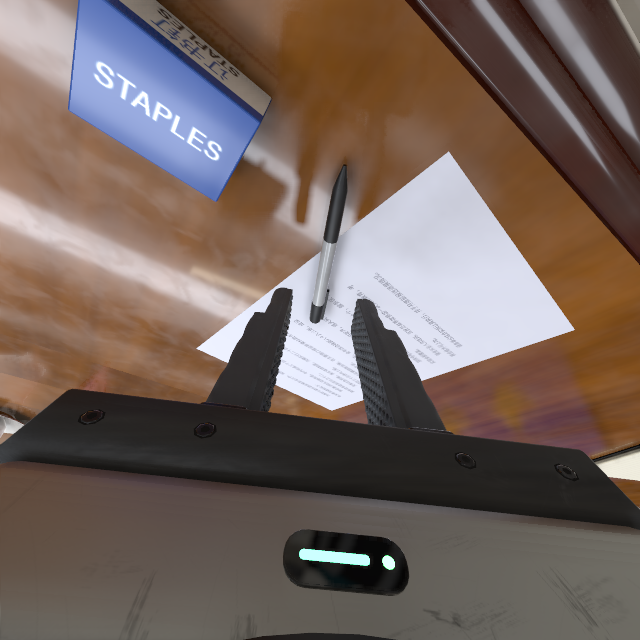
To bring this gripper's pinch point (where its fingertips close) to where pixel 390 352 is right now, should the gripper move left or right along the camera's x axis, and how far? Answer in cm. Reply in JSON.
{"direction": "right", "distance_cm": 2.9}

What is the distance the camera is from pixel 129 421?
69mm

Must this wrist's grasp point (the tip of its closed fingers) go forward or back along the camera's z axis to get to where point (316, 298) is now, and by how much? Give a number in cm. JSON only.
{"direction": "forward", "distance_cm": 4.7}

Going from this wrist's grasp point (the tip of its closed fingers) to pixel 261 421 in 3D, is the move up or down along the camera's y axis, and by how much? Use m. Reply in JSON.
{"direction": "down", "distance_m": 0.030}

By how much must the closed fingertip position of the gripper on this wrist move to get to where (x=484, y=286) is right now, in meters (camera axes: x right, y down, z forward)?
(0.124, -0.020, 0.036)

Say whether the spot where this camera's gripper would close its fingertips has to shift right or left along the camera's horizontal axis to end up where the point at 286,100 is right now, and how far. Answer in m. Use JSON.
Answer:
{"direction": "left", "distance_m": 0.018}

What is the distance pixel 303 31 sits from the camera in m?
0.136

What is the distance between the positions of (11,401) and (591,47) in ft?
2.565

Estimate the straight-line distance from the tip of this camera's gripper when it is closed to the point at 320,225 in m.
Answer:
0.057

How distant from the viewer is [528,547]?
0.055 metres

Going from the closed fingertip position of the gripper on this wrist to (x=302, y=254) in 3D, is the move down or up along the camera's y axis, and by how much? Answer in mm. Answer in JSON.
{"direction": "up", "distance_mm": 42}

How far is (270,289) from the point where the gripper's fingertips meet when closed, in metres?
0.074

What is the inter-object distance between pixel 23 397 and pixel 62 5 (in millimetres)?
581

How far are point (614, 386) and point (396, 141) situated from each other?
1.211 ft

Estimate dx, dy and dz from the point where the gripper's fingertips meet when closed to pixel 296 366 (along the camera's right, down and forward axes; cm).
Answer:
(-2.8, 5.9, 15.5)

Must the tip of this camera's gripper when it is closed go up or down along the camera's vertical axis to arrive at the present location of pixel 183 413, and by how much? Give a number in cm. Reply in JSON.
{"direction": "down", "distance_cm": 2.7}

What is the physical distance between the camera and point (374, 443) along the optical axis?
0.073 m

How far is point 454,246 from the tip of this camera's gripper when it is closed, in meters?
0.100

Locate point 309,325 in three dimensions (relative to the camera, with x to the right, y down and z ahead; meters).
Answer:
(-0.010, 0.005, 0.300)

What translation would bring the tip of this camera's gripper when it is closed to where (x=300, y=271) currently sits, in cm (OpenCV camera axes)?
(-1.7, -3.1, 3.8)
